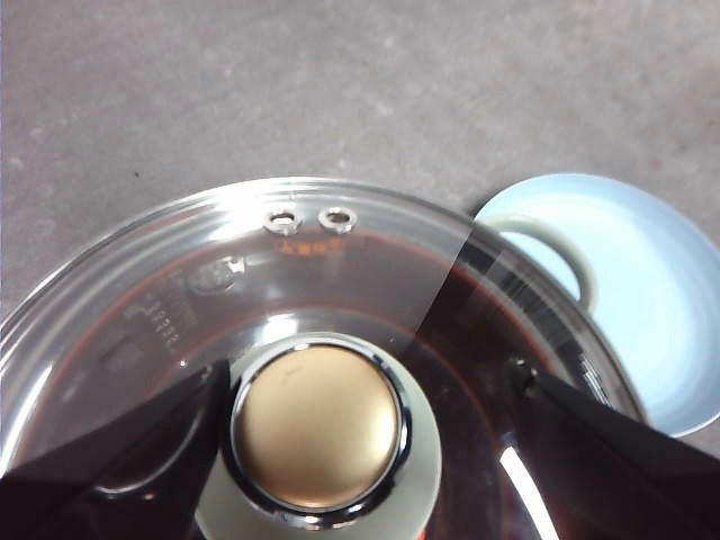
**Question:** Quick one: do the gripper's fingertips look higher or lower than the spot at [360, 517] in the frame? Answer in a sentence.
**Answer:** In the frame, the gripper's fingertips appear higher than the spot at [360, 517].

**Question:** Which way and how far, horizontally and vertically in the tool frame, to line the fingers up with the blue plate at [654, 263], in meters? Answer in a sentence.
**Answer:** It's 0.219 m to the right and 0.061 m down.

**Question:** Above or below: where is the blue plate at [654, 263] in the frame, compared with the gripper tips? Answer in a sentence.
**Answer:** The blue plate at [654, 263] appears above the gripper tips in the frame.

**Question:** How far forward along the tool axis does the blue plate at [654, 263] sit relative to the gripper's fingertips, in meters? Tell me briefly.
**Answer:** Around 0.256 m forward.

